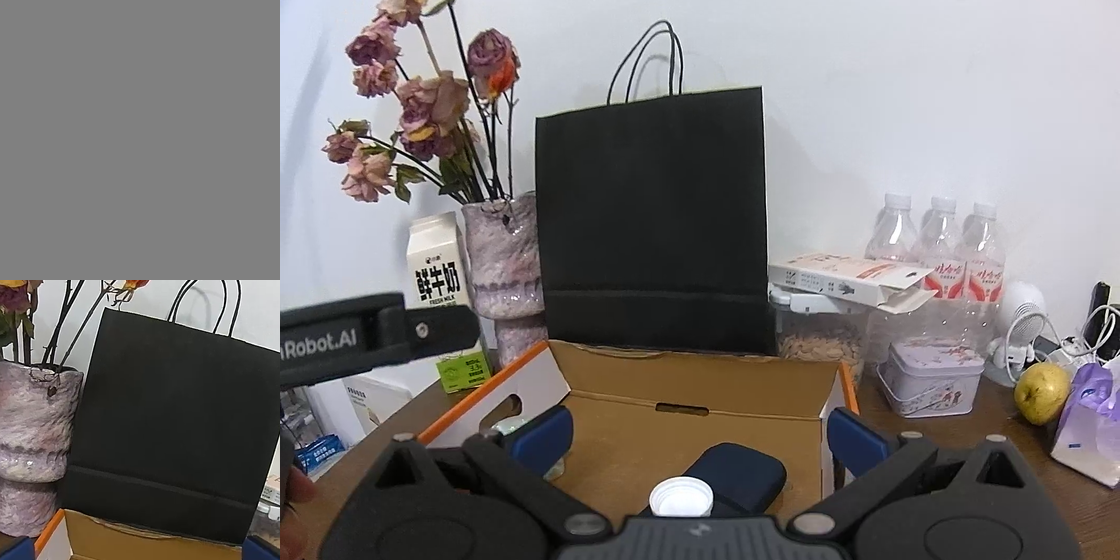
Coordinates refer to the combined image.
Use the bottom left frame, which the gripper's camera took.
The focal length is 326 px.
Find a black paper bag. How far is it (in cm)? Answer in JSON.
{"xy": [180, 438], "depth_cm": 40.1}
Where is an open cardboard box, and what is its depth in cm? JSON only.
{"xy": [176, 558], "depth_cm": 41.7}
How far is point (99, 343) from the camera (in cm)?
37.6
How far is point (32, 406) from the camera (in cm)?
38.0
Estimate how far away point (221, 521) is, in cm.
42.3
